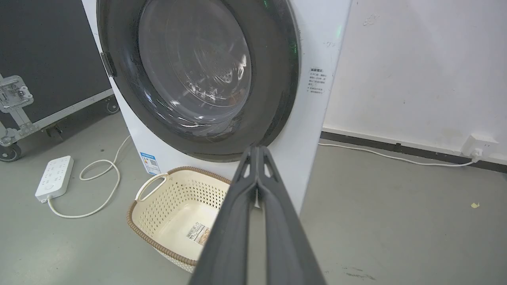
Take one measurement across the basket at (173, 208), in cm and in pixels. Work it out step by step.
Physical size ≈ 26.0 cm
Edges: (156, 250), (192, 167)
Size in pixels = √((192 - 156)² + (250 - 167)²) = 90 px
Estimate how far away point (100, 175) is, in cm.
81.9
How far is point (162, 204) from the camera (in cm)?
61.6
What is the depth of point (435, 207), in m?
0.677
